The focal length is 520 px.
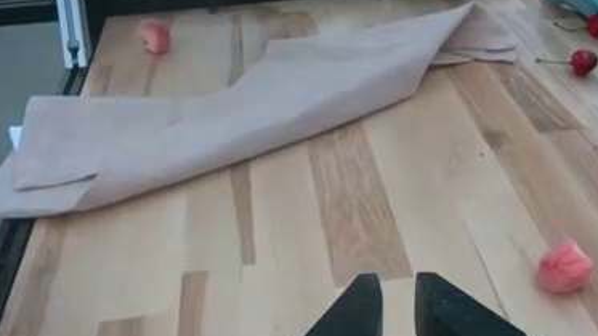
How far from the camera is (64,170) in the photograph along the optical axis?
14.63 inches

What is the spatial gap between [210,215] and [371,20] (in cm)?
30.2

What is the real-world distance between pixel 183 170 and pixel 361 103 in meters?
0.143

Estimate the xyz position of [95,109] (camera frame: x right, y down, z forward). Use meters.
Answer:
(-0.155, -0.044, 0.419)

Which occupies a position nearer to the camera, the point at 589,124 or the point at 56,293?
the point at 56,293

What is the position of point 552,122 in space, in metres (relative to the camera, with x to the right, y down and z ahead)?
(0.196, -0.036, 0.389)

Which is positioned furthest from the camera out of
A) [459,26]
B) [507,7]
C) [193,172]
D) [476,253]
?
[507,7]

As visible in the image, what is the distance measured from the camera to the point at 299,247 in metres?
0.313

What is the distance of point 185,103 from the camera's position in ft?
1.409

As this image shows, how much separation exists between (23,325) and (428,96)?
0.324 meters

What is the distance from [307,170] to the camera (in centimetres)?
36.7

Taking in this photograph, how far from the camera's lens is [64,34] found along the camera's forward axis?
50.6cm

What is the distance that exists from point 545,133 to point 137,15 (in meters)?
0.433

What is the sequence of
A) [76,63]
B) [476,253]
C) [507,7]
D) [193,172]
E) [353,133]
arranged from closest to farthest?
[476,253], [193,172], [353,133], [76,63], [507,7]

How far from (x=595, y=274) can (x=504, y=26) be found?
0.887ft

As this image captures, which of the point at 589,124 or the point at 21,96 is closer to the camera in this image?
the point at 589,124

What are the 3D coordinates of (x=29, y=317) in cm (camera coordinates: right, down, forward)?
(-14.5, 8.1, 29.0)

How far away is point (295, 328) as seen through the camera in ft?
0.884

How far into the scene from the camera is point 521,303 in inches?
10.53

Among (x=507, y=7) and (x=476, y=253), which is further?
(x=507, y=7)

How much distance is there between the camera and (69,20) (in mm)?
506

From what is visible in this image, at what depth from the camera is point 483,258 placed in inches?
11.58

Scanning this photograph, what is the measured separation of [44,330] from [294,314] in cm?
13.2
